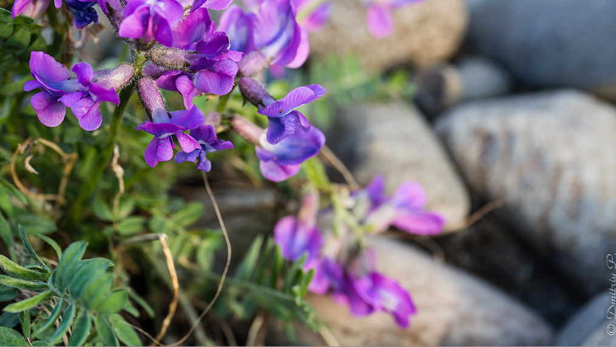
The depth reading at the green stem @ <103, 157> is 19 centimetres.
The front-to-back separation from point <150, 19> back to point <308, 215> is 8 centimetres.
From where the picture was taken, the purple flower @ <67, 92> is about 17 centimetres away.
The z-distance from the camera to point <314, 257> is 24 centimetres.
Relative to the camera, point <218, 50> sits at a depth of 17 centimetres.
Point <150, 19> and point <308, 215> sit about 10 centimetres from each other.
